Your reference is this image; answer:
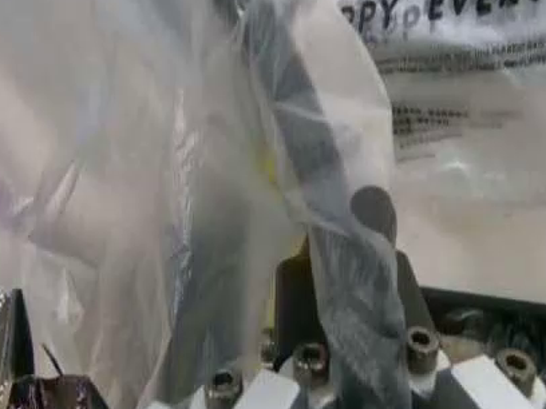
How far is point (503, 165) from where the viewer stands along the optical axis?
277mm

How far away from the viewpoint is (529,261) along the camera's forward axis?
0.40m

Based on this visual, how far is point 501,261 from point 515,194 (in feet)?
0.49

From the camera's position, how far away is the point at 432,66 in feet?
0.88

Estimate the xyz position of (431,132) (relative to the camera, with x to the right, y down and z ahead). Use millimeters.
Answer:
(106, -36, 286)

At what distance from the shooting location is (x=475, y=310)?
0.45 m

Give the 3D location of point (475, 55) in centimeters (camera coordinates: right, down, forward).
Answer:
(12.0, -6.6, 25.3)

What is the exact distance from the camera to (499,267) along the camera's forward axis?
0.42m

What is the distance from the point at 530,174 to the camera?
0.27 metres

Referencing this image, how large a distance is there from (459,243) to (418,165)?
160 mm

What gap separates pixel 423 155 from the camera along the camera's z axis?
29.7cm

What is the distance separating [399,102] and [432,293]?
9.60 inches

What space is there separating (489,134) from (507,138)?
0.037 ft

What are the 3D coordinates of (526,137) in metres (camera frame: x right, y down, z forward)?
(0.157, -0.031, 0.262)

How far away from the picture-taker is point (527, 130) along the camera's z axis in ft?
0.85

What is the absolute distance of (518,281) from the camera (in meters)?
0.42
